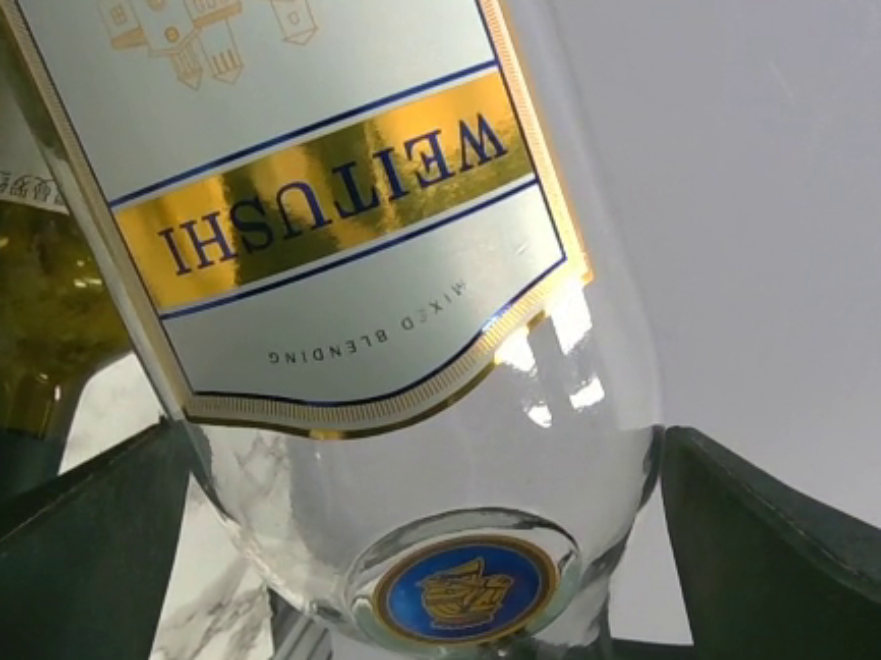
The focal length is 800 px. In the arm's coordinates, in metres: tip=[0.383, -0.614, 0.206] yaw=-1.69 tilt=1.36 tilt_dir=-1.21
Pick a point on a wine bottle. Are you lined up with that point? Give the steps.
Wine bottle: at (9, 273)
Where the gripper would land if lowered vertically: (424, 441)
Error right in the image ≈ 0.037 m (measured parallel to the ground, though from here the point appears left of the landing spot)
Error up in the image ≈ 0.011 m
Image right, in the arm's axes = (cos(yaw), sin(yaw)) = (cos(-1.69), sin(-1.69)) = (-0.119, -0.993)
Image up, in the arm's axes = (-sin(yaw), cos(yaw)) = (0.993, -0.119)
Move = error right × image right + error up × image up = 0.037 × (-0.119, -0.993) + 0.011 × (0.993, -0.119) = (0.007, -0.038) m
Target = tip + move = (0.383, -0.614) + (0.007, -0.038) = (0.390, -0.652) m
Length of the move = √(0.007² + (-0.038)²) = 0.039 m
Lined up (within 0.02 m)? 0.039 ≥ 0.02, so no
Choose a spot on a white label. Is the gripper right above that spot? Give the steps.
White label: at (261, 33)
Where the gripper would land if lowered vertically: (424, 441)
Error right in the image ≈ -0.031 m
Error up in the image ≈ 0.072 m
Image right, in the arm's axes = (cos(yaw), sin(yaw)) = (cos(-1.69), sin(-1.69)) = (-0.119, -0.993)
Image up, in the arm's axes = (-sin(yaw), cos(yaw)) = (0.993, -0.119)
Move = error right × image right + error up × image up = -0.031 × (-0.119, -0.993) + 0.072 × (0.993, -0.119) = (0.075, 0.022) m
Target = tip + move = (0.383, -0.614) + (0.075, 0.022) = (0.458, -0.592) m
Length of the move = √(0.075² + 0.022²) = 0.078 m
Lined up (within 0.02 m)? 0.078 ≥ 0.02, so no
